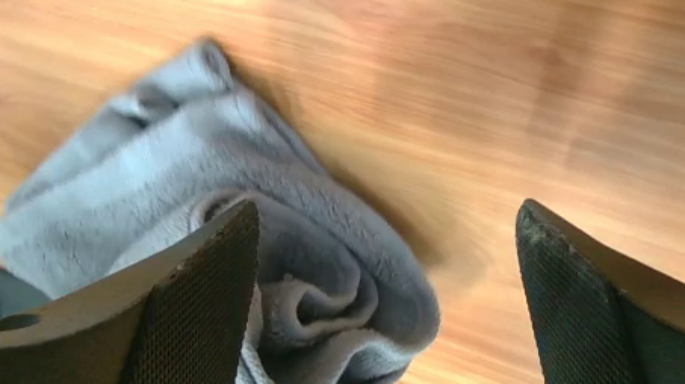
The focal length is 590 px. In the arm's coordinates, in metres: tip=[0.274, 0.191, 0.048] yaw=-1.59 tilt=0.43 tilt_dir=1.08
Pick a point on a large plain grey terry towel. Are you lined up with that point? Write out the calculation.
Large plain grey terry towel: pixel (189, 144)
Where the gripper would land: (432, 137)
Gap right in the picture ≈ -0.080 m
Gap up in the picture ≈ -0.014 m
Picture right, in the arm's axes = (cos(yaw), sin(yaw)) = (cos(-1.59), sin(-1.59)) = (-0.019, -1.000)
Picture up, in the arm's axes = (-sin(yaw), cos(yaw)) = (1.000, -0.019)
Move = gap right · picture right + gap up · picture up = -0.080 · (-0.019, -1.000) + (-0.014) · (1.000, -0.019) = (-0.012, 0.080) m
Target = tip + move = (0.274, 0.191) + (-0.012, 0.080) = (0.262, 0.271) m
Length of the move = √((-0.012)² + 0.080²) = 0.081 m
Lined up (within 0.02 m)? 0.081 ≥ 0.02, so no
